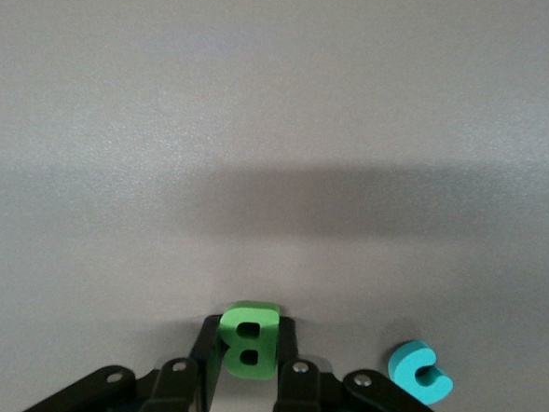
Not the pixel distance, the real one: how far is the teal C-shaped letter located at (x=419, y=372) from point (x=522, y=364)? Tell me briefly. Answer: About 4.5cm apart.
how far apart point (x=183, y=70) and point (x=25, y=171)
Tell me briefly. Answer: Around 7.9cm, point to point.
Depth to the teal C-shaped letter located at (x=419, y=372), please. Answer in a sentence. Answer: It's about 15.7cm away.
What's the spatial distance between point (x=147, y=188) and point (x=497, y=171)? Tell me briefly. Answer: About 14.5cm.
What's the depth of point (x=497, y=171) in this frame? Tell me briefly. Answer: 14.9cm or so.
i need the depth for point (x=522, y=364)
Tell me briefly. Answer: Approximately 15.7cm.
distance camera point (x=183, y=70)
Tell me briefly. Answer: Approximately 14.7cm.
